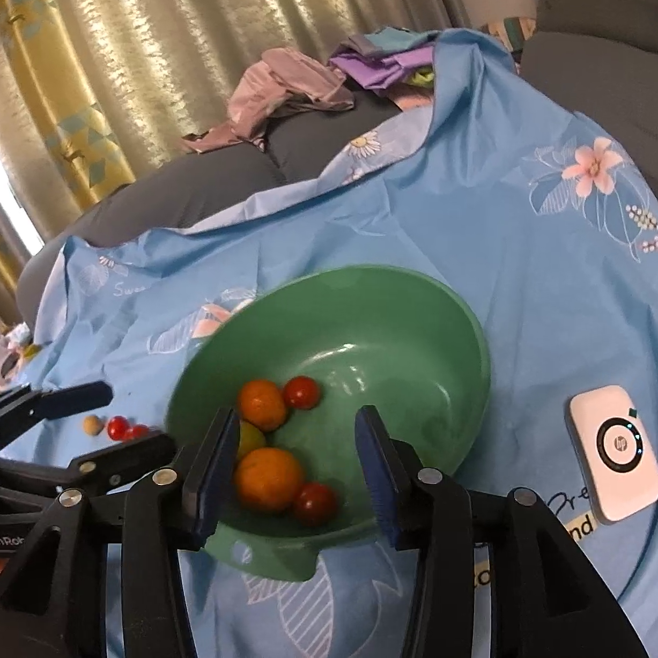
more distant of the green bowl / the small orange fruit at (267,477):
The green bowl.
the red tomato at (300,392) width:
2.9 centimetres.
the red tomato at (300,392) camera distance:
25.2 centimetres.
